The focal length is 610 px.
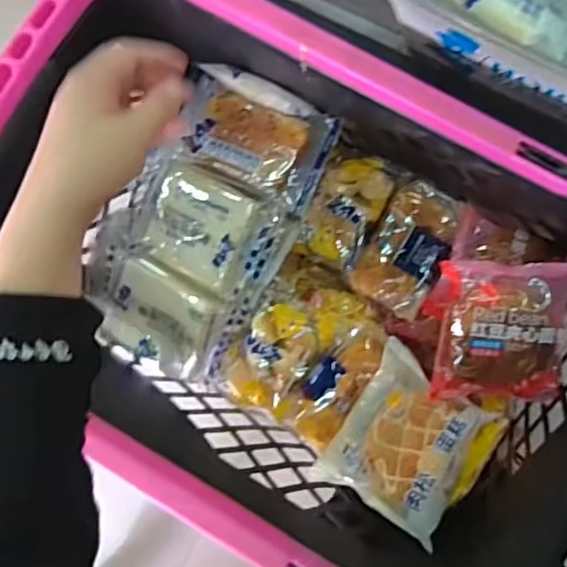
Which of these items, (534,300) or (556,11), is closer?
(556,11)

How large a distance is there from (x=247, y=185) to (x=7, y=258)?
296mm

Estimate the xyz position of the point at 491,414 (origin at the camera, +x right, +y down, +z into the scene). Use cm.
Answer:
(20.1, 12.4, 56.8)

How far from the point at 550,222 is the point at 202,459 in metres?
0.374

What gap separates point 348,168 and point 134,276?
0.242m

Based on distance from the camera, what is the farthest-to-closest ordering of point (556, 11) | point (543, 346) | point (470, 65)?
point (543, 346) → point (470, 65) → point (556, 11)

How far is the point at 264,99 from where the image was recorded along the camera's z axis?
59.6cm

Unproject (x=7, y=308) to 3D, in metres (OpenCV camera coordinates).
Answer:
(-0.140, 0.012, 0.344)

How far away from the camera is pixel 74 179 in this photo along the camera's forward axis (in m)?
0.349

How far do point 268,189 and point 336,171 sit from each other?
0.265 ft

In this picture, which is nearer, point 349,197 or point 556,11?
point 556,11

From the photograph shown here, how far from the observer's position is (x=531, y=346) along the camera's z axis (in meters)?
0.519

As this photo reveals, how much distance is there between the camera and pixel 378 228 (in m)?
0.626

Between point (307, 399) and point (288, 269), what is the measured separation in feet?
0.484

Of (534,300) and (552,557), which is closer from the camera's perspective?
(552,557)

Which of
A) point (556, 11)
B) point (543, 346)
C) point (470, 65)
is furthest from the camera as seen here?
point (543, 346)

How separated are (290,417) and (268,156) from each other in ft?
0.883

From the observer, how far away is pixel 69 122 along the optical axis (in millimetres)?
346

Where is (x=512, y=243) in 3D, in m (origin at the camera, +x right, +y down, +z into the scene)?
(0.221, -0.039, 0.560)

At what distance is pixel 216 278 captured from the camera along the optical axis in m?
0.618

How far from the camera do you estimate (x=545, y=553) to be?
43.9cm

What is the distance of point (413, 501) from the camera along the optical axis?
0.550m

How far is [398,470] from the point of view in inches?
22.62
